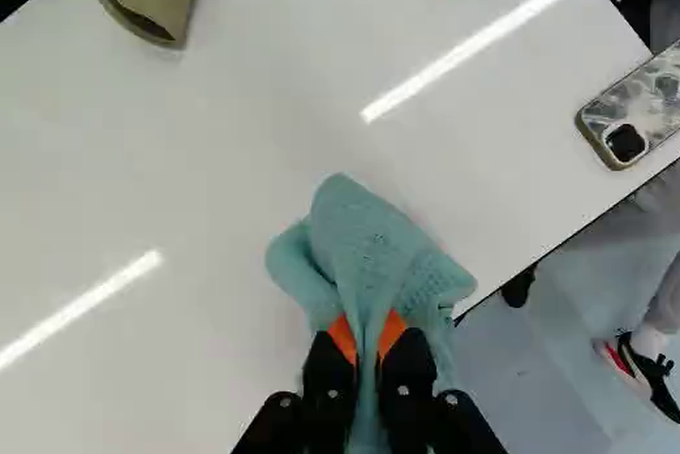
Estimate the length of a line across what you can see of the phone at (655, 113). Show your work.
Physical span ≈ 7.9 cm
Endpoints: (627, 75), (671, 135)
Apparent span = √((671 − 627)² + (135 − 75)²) = 74 px
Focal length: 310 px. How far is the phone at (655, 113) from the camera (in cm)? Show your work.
Depth = focal length × physical span ÷ apparent span = 310 × 7.9 ÷ 74 = 33.1 cm
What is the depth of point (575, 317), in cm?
107.1
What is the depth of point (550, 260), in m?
1.08
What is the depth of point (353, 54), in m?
0.34
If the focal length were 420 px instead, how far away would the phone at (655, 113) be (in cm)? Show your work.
Depth = focal length × physical span ÷ apparent span = 420 × 7.9 ÷ 74 = 44.8 cm
